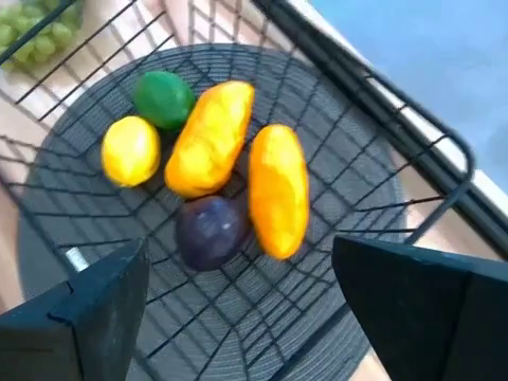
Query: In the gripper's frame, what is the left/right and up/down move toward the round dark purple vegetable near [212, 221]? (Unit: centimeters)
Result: 1.0 to the left, 6.0 down
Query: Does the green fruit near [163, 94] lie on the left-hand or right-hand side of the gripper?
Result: left
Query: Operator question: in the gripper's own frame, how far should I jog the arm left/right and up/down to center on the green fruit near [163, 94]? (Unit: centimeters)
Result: 5.4 to the left, 2.9 up
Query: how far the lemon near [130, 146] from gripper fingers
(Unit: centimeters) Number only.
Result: 21.9
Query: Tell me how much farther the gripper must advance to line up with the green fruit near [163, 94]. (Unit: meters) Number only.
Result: 0.227
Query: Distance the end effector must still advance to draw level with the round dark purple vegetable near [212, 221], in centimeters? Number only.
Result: 14.6
